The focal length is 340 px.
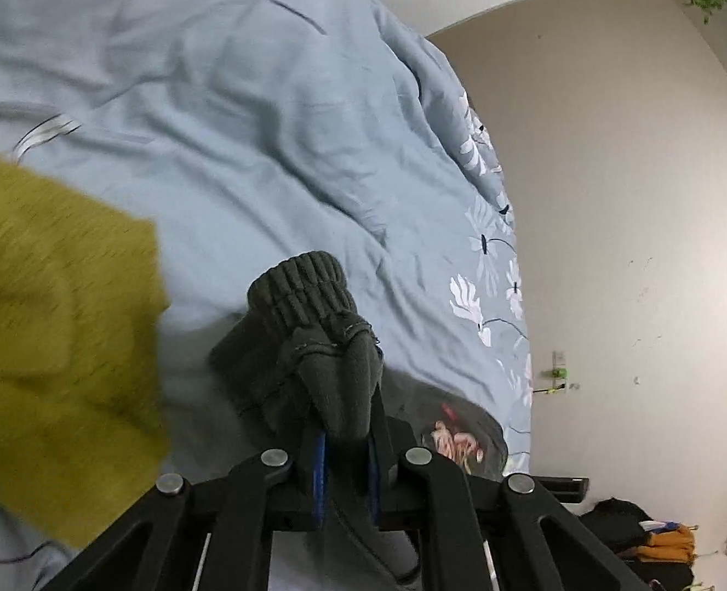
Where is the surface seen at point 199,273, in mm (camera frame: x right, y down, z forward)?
(-134, -19, 254)

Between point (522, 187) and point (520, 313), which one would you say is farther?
point (522, 187)

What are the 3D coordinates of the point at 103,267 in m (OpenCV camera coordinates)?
(-0.166, -0.020, 0.170)

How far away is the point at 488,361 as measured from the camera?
0.44 metres

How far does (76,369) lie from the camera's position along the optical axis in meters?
0.14

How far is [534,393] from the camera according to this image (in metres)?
1.80

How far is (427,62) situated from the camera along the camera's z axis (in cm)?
51.7

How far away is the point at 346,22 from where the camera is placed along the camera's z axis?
10.03 inches

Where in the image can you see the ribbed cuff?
[304,279]

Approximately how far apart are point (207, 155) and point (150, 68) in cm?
10.0

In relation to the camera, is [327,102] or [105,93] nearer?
[105,93]

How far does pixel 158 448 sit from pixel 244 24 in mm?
322

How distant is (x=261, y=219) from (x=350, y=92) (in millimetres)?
163

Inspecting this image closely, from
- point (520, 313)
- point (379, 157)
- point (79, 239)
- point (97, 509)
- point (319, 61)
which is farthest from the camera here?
point (520, 313)

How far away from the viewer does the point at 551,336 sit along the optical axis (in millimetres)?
1759

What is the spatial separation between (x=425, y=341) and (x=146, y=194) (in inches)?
13.32

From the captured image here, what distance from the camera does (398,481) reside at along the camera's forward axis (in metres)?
0.07

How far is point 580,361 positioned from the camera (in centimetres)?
164.3

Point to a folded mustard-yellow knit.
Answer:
(29, 313)

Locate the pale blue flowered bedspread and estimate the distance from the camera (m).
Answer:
(210, 109), 0.237 m
